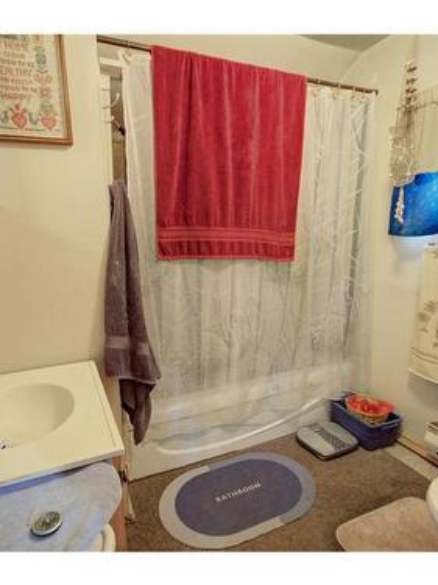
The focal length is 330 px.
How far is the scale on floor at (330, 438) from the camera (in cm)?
197.5
